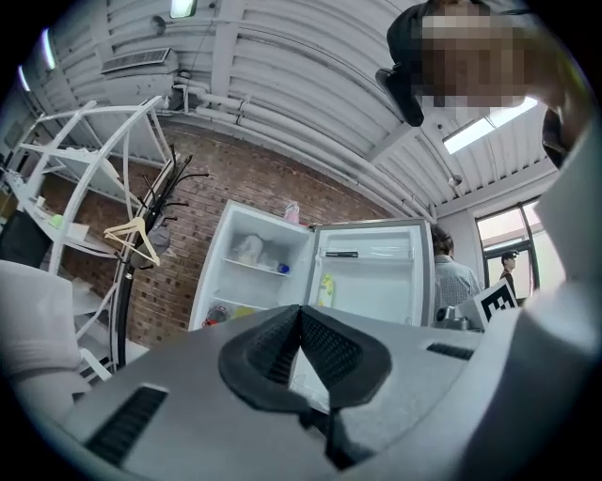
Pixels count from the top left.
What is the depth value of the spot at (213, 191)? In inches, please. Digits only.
44.6

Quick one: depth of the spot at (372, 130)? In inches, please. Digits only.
53.0

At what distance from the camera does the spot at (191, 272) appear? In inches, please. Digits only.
36.6

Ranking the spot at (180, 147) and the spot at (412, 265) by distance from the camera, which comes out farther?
spot at (180, 147)

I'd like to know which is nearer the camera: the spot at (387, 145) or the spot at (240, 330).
spot at (240, 330)

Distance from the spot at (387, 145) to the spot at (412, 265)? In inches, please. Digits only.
65.0

